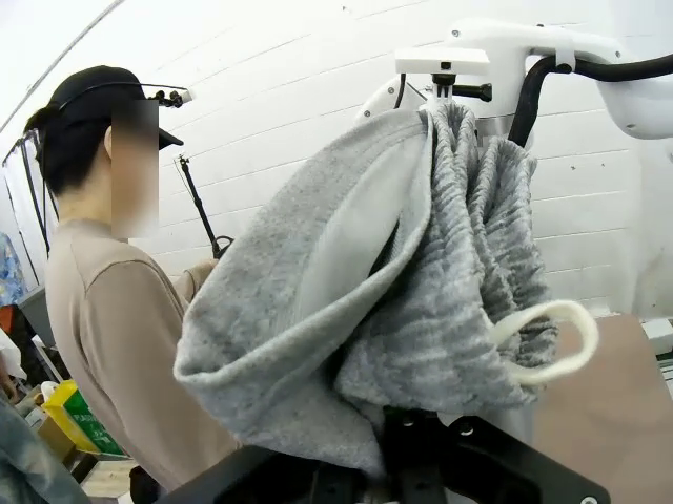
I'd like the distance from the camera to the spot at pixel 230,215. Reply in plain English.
I'd estimate 216 centimeters.
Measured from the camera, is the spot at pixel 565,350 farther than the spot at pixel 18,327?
No.
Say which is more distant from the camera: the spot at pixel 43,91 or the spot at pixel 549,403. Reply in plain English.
The more distant is the spot at pixel 43,91.
